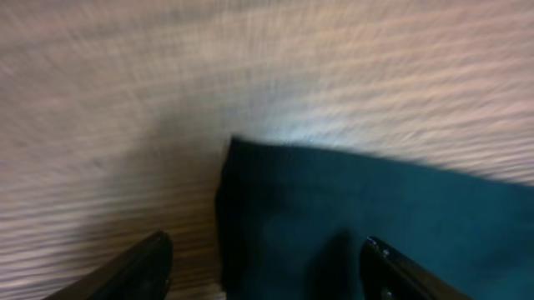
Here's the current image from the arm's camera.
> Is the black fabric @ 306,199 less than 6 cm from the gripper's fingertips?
yes
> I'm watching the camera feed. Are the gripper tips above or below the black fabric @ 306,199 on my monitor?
below
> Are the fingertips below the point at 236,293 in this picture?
no
